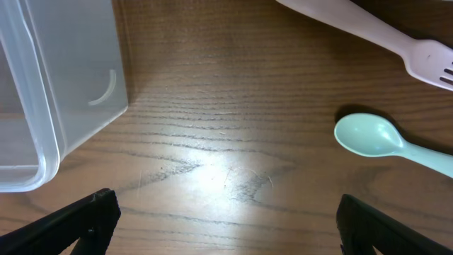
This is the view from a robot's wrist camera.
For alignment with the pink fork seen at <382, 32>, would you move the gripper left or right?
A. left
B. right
B
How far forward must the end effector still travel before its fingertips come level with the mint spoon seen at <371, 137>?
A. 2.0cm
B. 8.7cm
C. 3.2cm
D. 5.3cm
B
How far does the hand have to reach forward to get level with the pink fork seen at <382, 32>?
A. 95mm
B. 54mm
A
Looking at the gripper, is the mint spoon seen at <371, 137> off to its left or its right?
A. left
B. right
B
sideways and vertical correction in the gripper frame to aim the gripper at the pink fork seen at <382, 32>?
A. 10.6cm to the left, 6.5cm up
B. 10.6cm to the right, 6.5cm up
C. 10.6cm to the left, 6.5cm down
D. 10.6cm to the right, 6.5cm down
B
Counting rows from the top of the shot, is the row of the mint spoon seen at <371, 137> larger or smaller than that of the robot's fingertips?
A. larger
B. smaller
B
